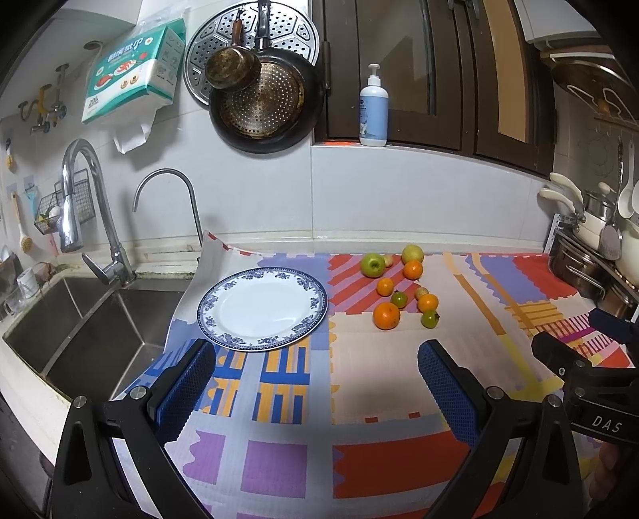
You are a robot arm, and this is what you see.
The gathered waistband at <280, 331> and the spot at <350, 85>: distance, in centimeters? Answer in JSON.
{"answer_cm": null}
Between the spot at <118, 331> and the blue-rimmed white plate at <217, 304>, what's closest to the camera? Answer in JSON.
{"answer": "blue-rimmed white plate at <217, 304>"}
